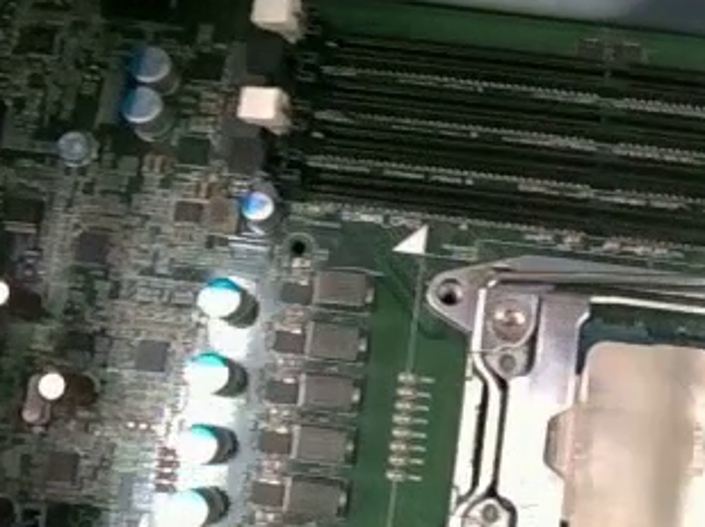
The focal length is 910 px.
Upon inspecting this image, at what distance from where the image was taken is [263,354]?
0.185 metres

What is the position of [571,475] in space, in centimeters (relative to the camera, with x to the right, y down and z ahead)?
(4.2, 4.0, 16.8)

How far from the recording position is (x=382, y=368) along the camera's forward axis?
0.598 feet

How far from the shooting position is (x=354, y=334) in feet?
0.591

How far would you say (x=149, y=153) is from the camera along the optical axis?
19.6cm

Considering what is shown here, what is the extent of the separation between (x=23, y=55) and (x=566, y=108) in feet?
0.383

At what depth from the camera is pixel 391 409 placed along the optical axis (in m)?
0.181

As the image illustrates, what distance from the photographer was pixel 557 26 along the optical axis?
192 mm

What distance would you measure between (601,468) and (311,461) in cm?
5.6

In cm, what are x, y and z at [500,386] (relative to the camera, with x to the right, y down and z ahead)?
(2.9, 2.4, 17.5)

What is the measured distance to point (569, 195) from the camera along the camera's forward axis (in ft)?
0.604

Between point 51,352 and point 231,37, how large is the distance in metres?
0.076

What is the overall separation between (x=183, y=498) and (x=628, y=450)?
85 millimetres

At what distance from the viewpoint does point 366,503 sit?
0.582ft

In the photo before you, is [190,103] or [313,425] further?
[190,103]
